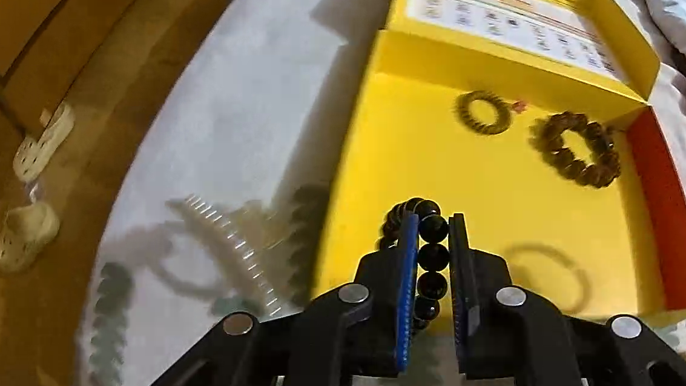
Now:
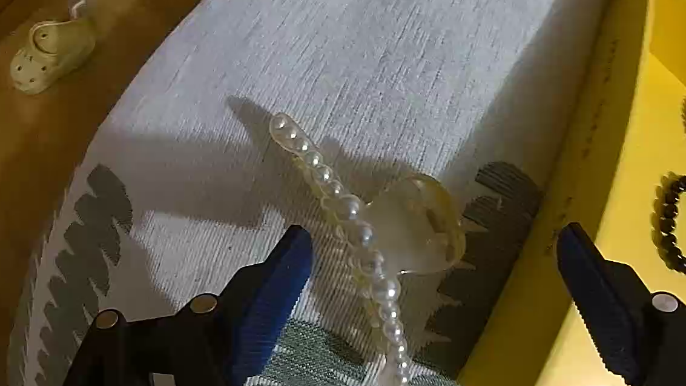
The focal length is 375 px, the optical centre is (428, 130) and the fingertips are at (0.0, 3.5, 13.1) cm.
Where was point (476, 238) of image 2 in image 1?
[301, 229]
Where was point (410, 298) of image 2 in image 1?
[274, 272]
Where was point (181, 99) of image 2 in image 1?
[142, 210]
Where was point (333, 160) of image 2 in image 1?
[222, 213]
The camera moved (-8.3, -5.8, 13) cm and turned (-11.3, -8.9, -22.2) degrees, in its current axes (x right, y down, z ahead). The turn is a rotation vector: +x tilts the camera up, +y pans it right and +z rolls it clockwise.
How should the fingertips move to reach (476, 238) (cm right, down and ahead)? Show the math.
Match in image 1: (301, 229)
Lens distortion: small
Corrected for the turn = (301, 229) rotated by (11.3, 8.9, 22.2) degrees = (352, 111)
Shift in y = 111 - 238 = -127 px
Pixels from centre = 111 - 130 = -19 px
Depth = (focal length * move down - pixels from centre * move ahead) / shift = (375 * (-5.8) - (-19) * 13) / (-127) = (-2175 - (-247)) / (-127) = -1928 / (-127) = 15.2 cm
Right of the camera = (x - centre x) * depth / focal length = (476 - 428) * 15.2 / 375 = 1.9 cm
Down from the camera = (y - centre y) * depth / focal length = (238 - 130) * 15.2 / 375 = 4.4 cm
From the fingertips = (right, down, depth) - fingertips = (1.9, 4.4, 15.2) - (0.0, 3.5, 13.1) = (1.9, 0.9, 2.1) cm
Would the fingertips close on that exact spot? no
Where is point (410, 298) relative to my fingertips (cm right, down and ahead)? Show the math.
Match in image 1: (274, 272)
Lens distortion: large, but it has little effect on this depth
Corrected for the turn = (274, 272) rotated by (11.3, 8.9, 22.2) degrees = (317, 138)
Shift in y = 138 - 298 = -160 px
Pixels from centre = 138 - 130 = 8 px
Depth = (focal length * move down - pixels from centre * move ahead) / shift = (375 * (-5.8) - 8 * 13) / (-160) = (-2175 - 104) / (-160) = -2279 / (-160) = 14.2 cm
Right of the camera ≈ -0.7 cm
Down from the camera ≈ 6.8 cm
From the fingertips = (right, down, depth) - fingertips = (-0.7, 6.8, 14.2) - (0.0, 3.5, 13.1) = (-0.7, 3.3, 1.1) cm
Would the fingertips close on that exact spot? no
